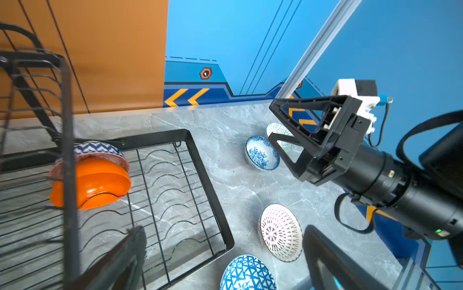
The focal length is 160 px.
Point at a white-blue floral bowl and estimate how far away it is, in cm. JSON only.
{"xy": [262, 157], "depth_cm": 55.0}
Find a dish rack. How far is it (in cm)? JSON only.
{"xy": [68, 248], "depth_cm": 10.8}
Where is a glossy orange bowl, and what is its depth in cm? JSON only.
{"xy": [103, 182], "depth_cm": 31.4}
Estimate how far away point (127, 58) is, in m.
0.404
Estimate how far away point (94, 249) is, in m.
0.296
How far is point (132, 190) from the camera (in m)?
0.370
